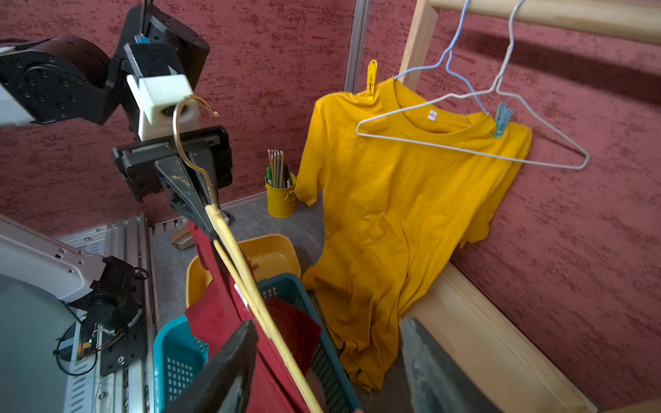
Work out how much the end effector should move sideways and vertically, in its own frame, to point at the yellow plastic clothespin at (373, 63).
7.3 centimeters right, 10.8 centimeters up
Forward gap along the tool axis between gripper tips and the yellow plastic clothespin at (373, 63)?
37.6 centimeters
